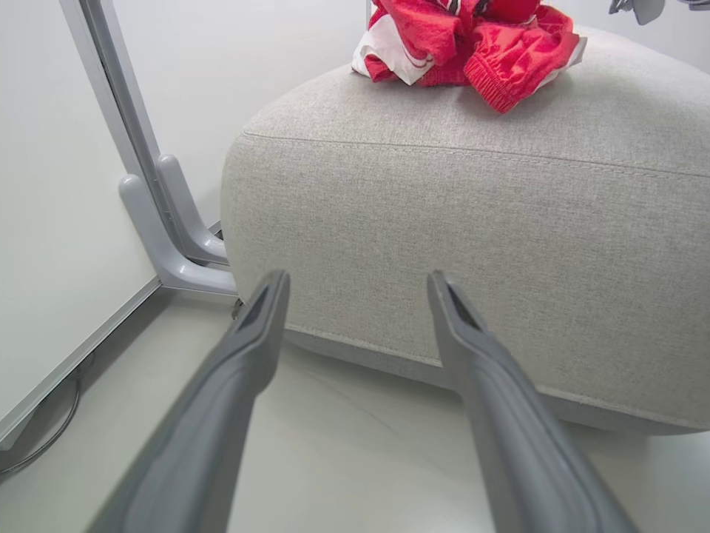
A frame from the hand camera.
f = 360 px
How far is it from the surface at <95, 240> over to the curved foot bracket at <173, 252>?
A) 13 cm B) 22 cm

A)

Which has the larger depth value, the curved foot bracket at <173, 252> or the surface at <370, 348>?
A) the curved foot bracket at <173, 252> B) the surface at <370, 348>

A)

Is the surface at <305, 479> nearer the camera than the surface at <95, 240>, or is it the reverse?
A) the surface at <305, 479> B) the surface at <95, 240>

A)

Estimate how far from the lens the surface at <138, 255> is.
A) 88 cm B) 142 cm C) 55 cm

C)

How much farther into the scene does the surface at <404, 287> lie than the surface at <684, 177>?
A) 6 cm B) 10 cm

B)

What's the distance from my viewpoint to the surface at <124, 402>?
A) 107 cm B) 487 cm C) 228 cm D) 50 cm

D)

